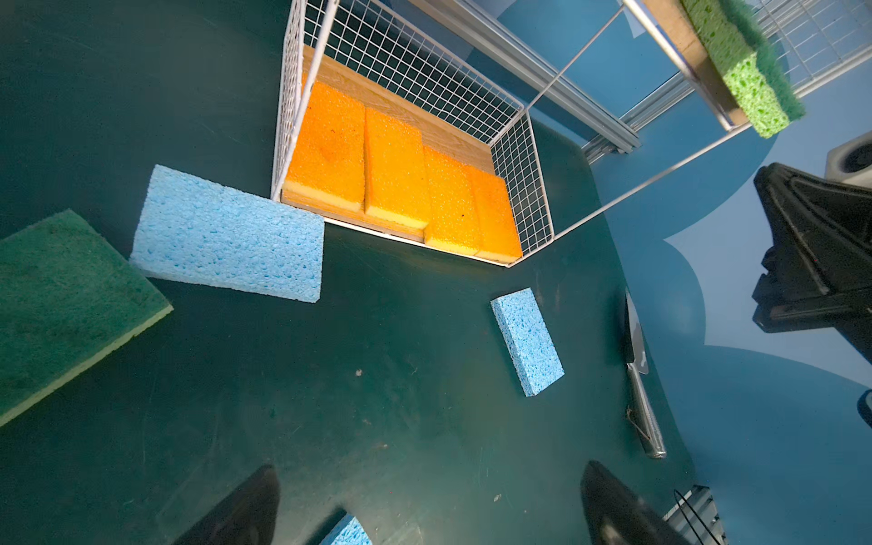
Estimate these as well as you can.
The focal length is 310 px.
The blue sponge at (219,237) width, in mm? Probably around 71 millimetres.
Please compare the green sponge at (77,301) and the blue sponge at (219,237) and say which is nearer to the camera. The green sponge is nearer.
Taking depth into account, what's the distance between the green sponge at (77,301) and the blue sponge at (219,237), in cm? roughly 8 centimetres
